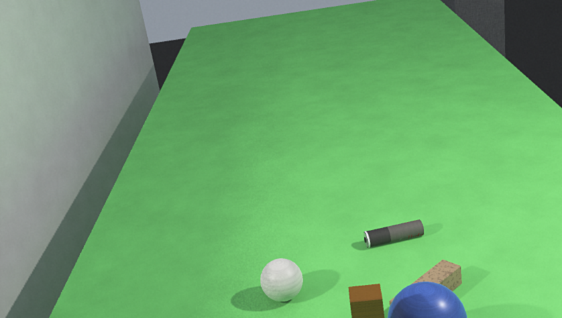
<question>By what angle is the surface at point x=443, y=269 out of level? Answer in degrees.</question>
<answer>0</answer>
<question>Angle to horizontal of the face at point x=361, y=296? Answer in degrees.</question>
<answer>1</answer>
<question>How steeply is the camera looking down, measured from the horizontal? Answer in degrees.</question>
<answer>23</answer>
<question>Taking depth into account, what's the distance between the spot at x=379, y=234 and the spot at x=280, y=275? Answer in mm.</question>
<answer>141</answer>
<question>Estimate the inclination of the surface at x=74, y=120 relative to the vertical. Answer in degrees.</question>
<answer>0</answer>
